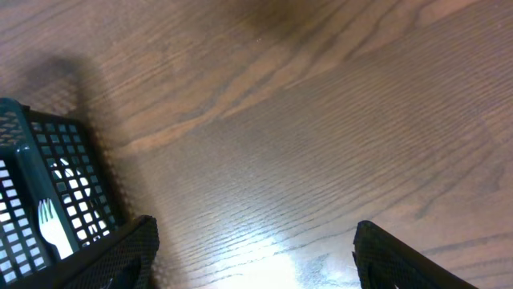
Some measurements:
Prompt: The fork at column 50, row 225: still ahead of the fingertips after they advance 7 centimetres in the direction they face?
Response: yes

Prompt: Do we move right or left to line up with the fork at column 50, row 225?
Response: left

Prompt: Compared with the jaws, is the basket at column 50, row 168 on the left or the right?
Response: left

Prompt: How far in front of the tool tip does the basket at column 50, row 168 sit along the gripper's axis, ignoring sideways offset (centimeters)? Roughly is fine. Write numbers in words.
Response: thirteen centimetres

